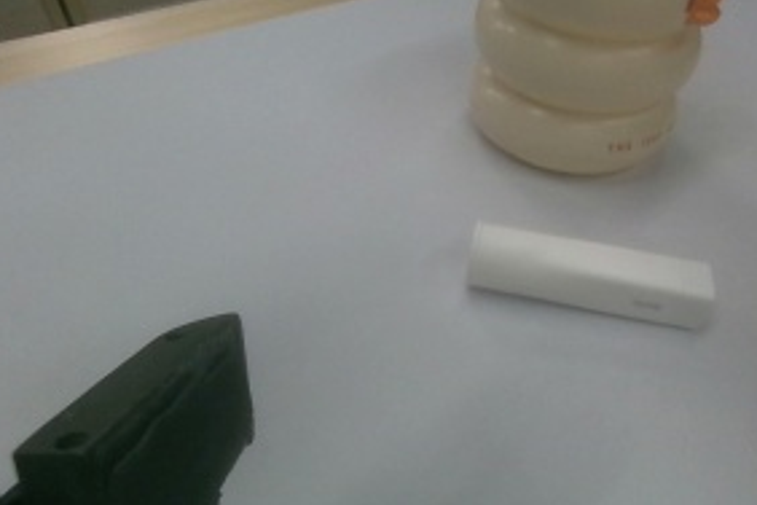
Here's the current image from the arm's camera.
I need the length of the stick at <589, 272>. Somewhere around 9 cm.
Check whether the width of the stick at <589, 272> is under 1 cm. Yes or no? No
